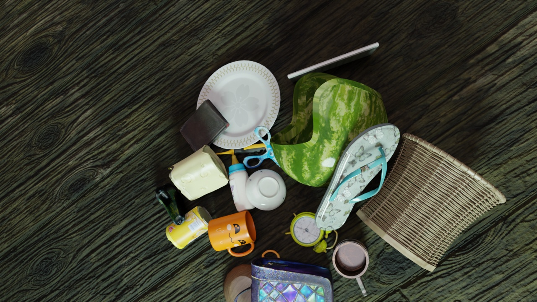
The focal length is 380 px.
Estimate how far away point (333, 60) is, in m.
0.920
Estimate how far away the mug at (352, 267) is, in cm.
84.9
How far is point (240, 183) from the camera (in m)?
0.946
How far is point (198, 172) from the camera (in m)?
0.925
